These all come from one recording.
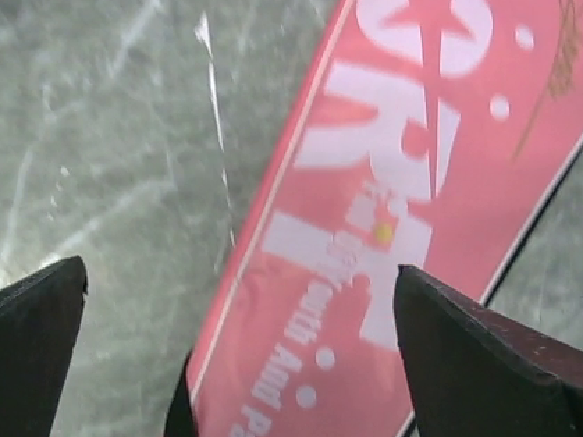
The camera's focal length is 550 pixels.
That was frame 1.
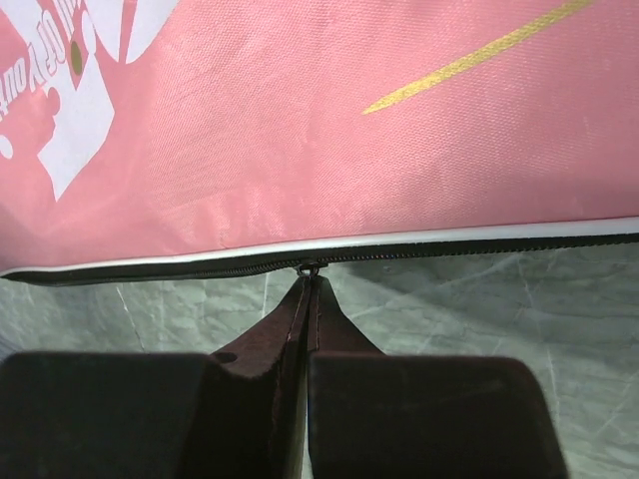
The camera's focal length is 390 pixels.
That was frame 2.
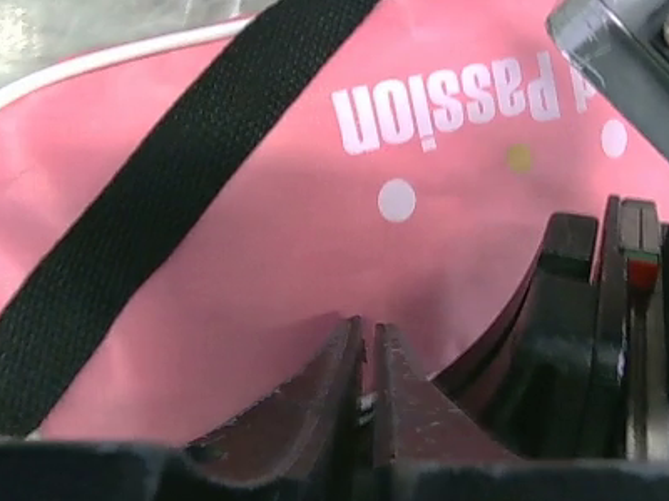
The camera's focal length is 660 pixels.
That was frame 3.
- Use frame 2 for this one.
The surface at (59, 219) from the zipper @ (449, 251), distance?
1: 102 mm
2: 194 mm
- 2: 194 mm
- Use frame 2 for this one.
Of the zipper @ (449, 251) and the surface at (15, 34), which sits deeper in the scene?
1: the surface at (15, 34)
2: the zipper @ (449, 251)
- 1: the surface at (15, 34)
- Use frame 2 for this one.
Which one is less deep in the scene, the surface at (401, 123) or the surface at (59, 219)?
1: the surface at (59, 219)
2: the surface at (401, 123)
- 2: the surface at (401, 123)
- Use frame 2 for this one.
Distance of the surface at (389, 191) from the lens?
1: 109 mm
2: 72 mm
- 1: 109 mm
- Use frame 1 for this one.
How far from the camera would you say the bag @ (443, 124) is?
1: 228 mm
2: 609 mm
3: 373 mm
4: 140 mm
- 3: 373 mm
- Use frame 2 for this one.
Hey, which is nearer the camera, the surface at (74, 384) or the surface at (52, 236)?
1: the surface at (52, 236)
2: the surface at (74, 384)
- 2: the surface at (74, 384)
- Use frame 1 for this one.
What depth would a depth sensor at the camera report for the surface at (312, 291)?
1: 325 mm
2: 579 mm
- 1: 325 mm
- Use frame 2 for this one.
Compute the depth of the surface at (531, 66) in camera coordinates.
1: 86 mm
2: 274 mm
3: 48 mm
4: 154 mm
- 1: 86 mm
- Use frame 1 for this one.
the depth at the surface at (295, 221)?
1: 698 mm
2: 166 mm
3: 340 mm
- 3: 340 mm
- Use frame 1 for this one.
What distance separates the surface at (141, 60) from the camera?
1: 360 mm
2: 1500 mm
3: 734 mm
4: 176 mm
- 1: 360 mm
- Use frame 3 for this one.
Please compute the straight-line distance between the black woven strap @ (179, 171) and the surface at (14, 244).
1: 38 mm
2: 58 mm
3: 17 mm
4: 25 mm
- 1: 38 mm
